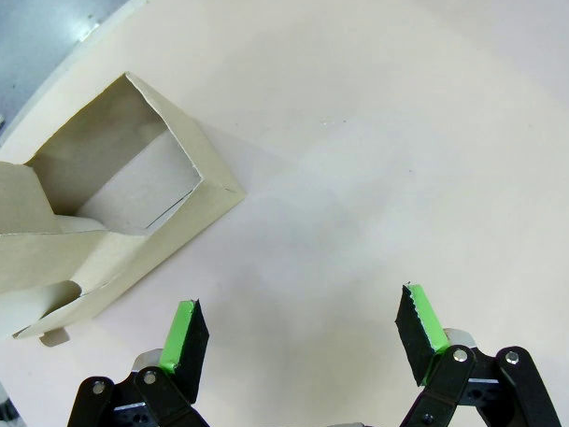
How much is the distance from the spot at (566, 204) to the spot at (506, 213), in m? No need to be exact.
Best guess: 0.07m.
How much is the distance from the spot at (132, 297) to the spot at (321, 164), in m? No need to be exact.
Best guess: 0.18m.
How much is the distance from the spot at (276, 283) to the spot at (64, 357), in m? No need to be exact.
Best guess: 0.22m.
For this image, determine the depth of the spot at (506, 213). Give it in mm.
It's roughly 219mm from the lens.
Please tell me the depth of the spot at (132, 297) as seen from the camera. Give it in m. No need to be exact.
0.25m or so.
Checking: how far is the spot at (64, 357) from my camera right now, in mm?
258mm or so.
